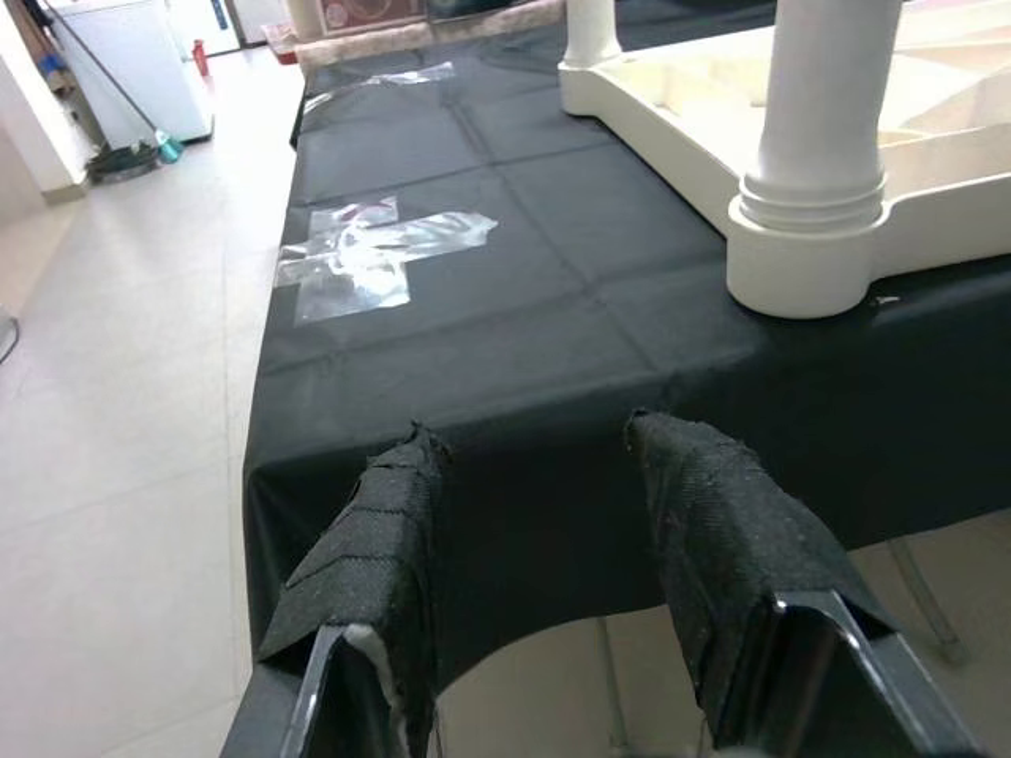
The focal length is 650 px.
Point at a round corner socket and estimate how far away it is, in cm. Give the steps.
Location: (787, 275)
Edge pixels: (728, 254), (872, 265)
Apparent size = √((872 - 728)² + (265 - 254)²) = 144 px
Real size ≈ 5.2 cm
Depth = focal length · real size / apparent size = 650 · 5.2 / 144 = 23.5 cm
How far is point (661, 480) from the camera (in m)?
0.09
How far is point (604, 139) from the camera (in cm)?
46.8
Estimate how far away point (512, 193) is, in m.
0.41
